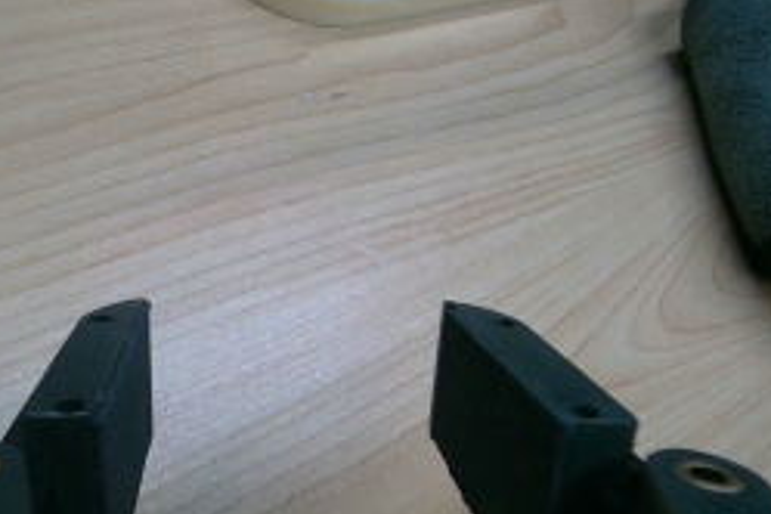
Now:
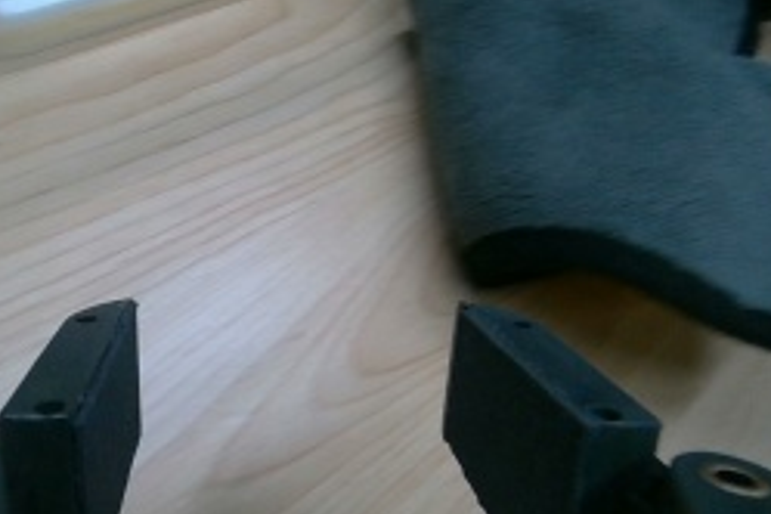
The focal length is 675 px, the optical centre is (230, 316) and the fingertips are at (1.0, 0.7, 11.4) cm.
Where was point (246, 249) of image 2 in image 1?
[559, 211]
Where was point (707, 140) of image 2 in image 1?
out of view
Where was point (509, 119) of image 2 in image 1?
out of view
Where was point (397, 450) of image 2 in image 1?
[709, 395]
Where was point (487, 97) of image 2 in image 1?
out of view
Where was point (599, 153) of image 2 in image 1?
out of view
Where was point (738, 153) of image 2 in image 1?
out of view
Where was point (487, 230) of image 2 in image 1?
out of view
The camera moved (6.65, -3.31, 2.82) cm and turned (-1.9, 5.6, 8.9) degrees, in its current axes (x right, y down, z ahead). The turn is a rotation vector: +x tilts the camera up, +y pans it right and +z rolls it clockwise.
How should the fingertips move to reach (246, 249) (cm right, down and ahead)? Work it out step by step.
Match in image 1: (559, 211)
Lens distortion: small
With the camera's turn undone = (559, 211) rotated by (1.9, -5.6, -8.9) degrees = (462, 150)
Disparity in x = 462 - 246 = 216 px
Pixels from centre = 462 - 230 = 232 px
Depth = (focal length * move right - pixels from centre * move ahead) / disparity = (675 * 6.65 - 232 * 2.82) / 216 = (4488.75 - 654.24) / 216 = 3834.51 / 216 = 17.8 cm
Right of the camera = (x - centre x) * depth / focal length = (246 - 230) * 17.8 / 675 = 0.4 cm
Down from the camera = (y - centre y) * depth / focal length = (249 - 316) * 17.8 / 675 = -1.8 cm
Offset = (right, down, depth) - fingertips = (0.4, -1.8, 17.8) - (1.0, 0.7, 11.4) = (-0.6, -2.5, 6.4) cm
Between the fingers? no
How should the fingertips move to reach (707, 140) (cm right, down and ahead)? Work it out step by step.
Match in image 1: out of view, so can't triangulate
Depth ~ 17.5 cm
Right of the camera = (x - centre x) * depth / focal length = (707 - 230) * 17.5 / 675 = 12.4 cm
Down from the camera = (y - centre y) * depth / focal length = (140 - 316) * 17.5 / 675 = -4.6 cm
Offset = (right, down, depth) - fingertips = (12.4, -4.6, 17.5) - (1.0, 0.7, 11.4) = (11.4, -5.3, 6.1) cm
Between the fingers? no
